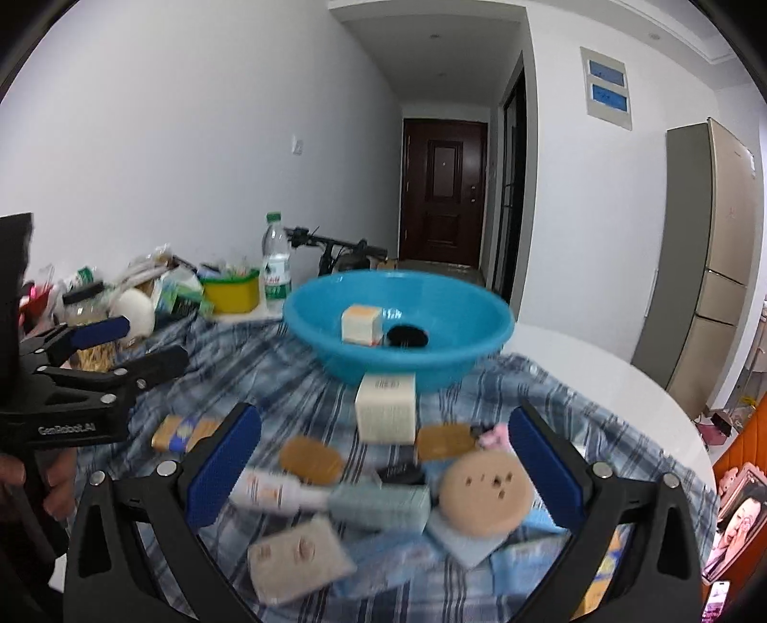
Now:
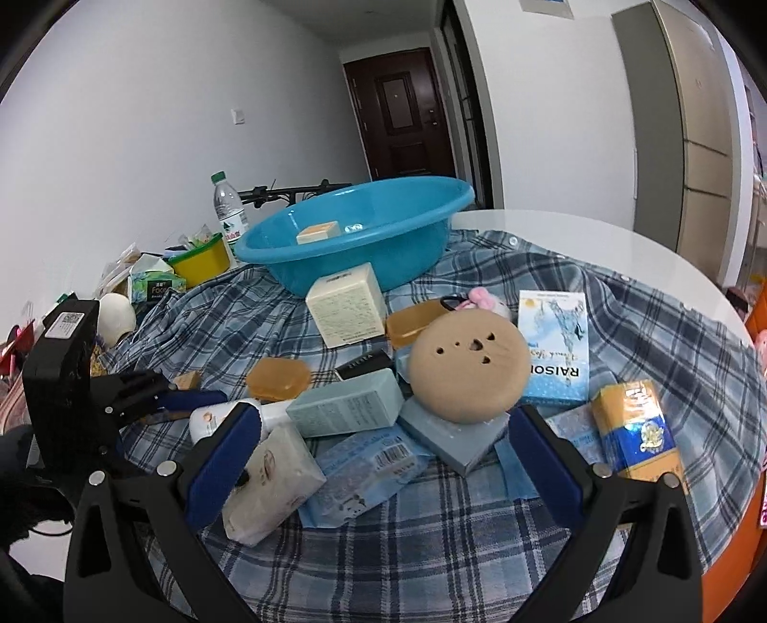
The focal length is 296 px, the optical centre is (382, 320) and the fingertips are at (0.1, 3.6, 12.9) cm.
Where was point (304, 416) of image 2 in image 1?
[345, 513]
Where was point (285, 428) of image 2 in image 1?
[325, 518]
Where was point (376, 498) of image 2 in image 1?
[396, 582]
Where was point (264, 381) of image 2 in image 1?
[297, 458]
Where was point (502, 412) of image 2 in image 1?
[503, 533]
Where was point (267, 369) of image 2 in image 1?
[301, 448]
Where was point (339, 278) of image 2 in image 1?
[387, 386]
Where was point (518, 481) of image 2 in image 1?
[503, 582]
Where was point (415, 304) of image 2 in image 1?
[445, 422]
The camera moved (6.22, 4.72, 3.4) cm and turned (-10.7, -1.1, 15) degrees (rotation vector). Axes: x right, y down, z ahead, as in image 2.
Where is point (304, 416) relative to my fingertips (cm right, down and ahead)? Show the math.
In image 1: (345, 513)
Lens distortion: too large to triangulate
Depth by eye: about 19.2 cm
Right of the camera: about -5.4 cm
Down from the camera: about 6.6 cm
Offset = (right, down, depth) - fingertips = (-5.4, 6.6, 19.2) - (0.1, 3.6, 12.9) = (-5.5, 3.0, 6.3) cm
Between the fingers? no
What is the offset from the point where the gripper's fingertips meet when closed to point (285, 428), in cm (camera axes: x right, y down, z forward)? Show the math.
In image 1: (325, 518)
Lens distortion: too large to triangulate
Depth by eye: about 16.8 cm
Right of the camera: about -6.0 cm
Down from the camera: about 6.7 cm
Offset = (right, down, depth) - fingertips = (-6.0, 6.7, 16.8) - (0.1, 3.6, 12.9) = (-6.1, 3.1, 3.9) cm
Between the fingers? no
